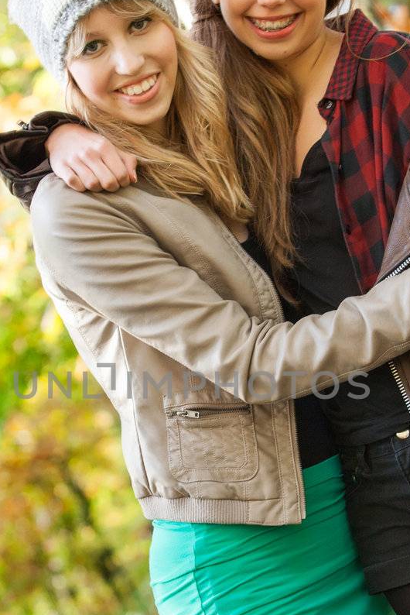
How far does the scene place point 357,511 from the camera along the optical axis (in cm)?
266

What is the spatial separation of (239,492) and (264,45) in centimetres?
97

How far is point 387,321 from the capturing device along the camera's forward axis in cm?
242

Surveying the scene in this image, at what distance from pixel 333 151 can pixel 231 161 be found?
22 centimetres

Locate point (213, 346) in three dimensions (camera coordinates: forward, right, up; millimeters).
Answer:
(2490, 15, -73)

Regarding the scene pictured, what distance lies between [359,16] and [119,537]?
16022mm

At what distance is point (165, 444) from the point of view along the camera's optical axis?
8.54 feet

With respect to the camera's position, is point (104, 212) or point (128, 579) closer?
point (104, 212)

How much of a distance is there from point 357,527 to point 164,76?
1.01 metres

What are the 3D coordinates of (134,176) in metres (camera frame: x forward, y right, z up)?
(2.66, -0.14, 0.26)

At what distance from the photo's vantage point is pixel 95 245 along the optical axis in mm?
2565

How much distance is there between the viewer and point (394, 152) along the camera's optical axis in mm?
2603

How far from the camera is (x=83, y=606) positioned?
54.0 ft

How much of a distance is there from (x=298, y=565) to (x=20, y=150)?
3.40 feet

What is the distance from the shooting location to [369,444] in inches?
104

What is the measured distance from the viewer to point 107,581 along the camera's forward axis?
16.0 m

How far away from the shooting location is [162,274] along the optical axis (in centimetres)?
254

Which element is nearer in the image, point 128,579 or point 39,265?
point 39,265

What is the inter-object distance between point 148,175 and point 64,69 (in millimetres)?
332

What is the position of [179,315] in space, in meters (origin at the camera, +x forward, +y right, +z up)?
(2.51, -0.05, -0.02)
